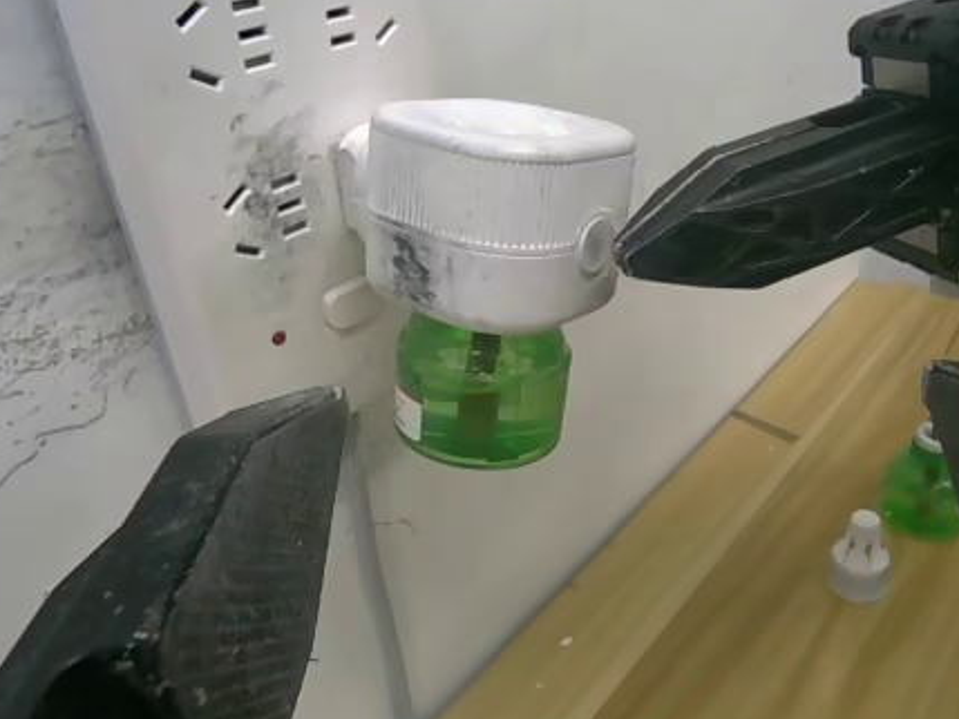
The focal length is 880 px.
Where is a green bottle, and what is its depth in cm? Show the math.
Location: (479, 398)
Opposite edges: (399, 387), (564, 403)
Apparent size = √((564 - 399)² + (403 - 387)²) = 166 px
Physical size ≈ 3.7 cm
Depth = focal length × physical size / apparent size = 880 × 3.7 / 166 = 19.6 cm
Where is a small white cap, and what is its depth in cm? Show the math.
Location: (857, 559)
Opposite edges: (832, 555), (888, 555)
Apparent size = 888 - 832 = 56 px
Physical size ≈ 2.5 cm
Depth = focal length × physical size / apparent size = 880 × 2.5 / 56 = 39.3 cm
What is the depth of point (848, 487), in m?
0.475
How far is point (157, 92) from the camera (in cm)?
19.8
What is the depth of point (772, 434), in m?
0.521
